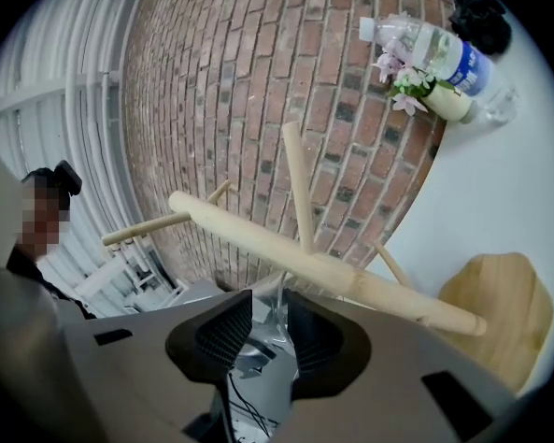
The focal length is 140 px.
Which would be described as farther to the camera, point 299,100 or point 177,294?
point 177,294

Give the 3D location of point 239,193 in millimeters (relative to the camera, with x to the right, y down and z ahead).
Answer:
(-133, -99, 491)

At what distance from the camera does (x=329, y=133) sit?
0.298 m

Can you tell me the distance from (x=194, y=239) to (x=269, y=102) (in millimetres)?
813

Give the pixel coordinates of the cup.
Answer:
(277, 323)

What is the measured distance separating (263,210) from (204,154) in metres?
0.316

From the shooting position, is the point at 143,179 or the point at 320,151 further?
the point at 143,179

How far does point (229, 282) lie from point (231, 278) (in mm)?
76

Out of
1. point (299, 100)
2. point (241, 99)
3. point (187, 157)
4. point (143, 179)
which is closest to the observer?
point (299, 100)

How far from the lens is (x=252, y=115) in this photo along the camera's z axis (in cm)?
34.3

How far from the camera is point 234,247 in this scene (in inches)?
25.55

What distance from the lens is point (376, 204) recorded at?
326 millimetres

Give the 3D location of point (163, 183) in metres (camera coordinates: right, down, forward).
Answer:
(-0.659, -0.225, 0.678)

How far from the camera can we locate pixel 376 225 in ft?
1.145

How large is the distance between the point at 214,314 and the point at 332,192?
1.223ft

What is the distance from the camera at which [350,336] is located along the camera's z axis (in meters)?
0.046

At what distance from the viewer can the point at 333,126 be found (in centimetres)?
28.8

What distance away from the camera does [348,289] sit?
88mm
